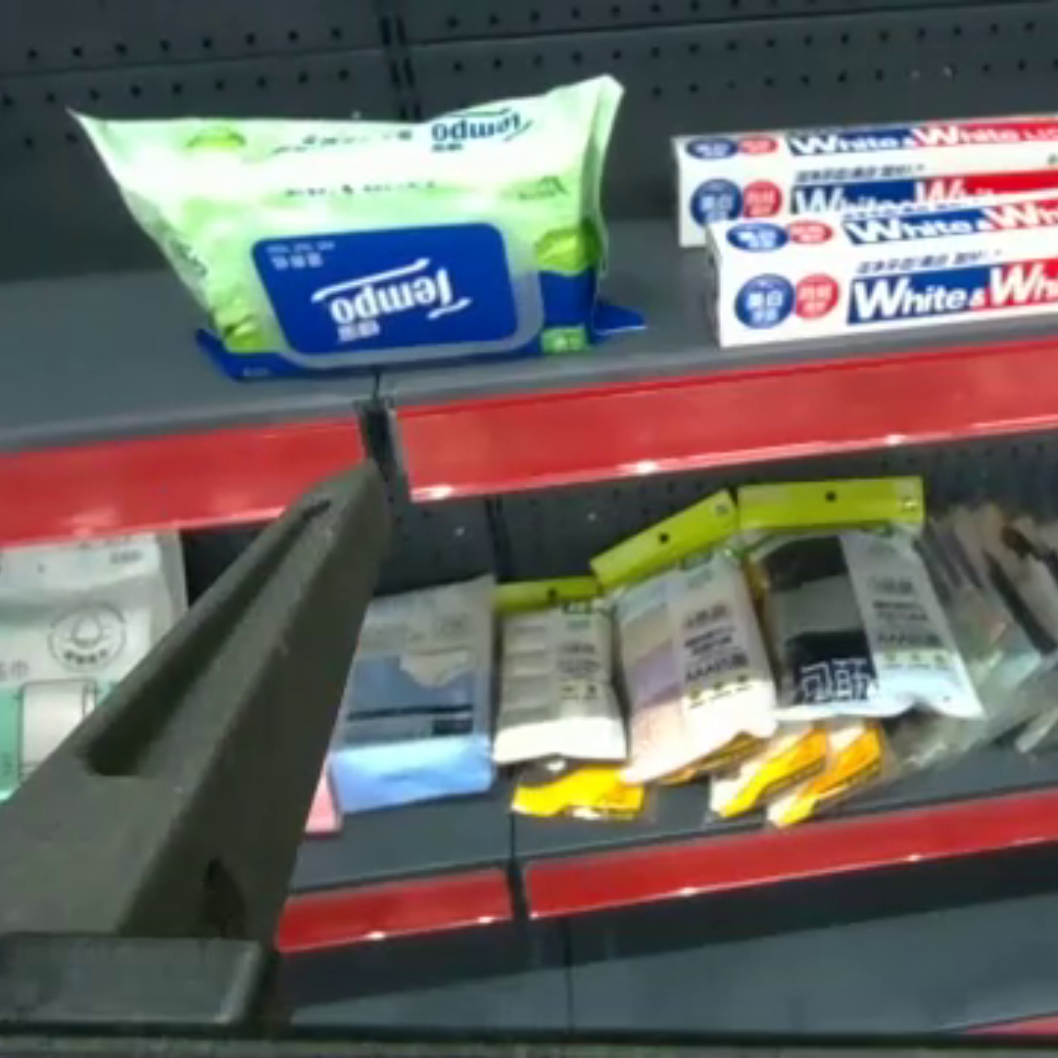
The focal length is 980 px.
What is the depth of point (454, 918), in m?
0.711
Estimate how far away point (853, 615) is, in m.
0.713
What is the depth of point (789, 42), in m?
0.599
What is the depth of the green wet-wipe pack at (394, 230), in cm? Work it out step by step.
Physical span ≈ 16.4 cm
Opposite edges: (164, 247), (600, 215)
Span in pixels = √((600 − 164)² + (247 − 215)²) = 437 px
Distance = focal length × physical span / span in pixels = 980 × 16.4 / 437 = 36.8 cm
